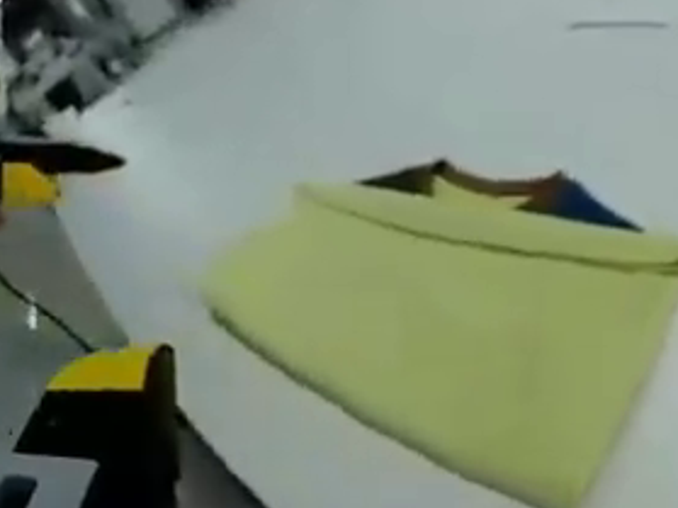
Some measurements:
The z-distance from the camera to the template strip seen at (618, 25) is 0.469 m.
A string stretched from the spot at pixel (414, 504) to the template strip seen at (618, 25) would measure 0.517 m.
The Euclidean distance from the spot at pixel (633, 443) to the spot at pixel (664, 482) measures 0.029 m.
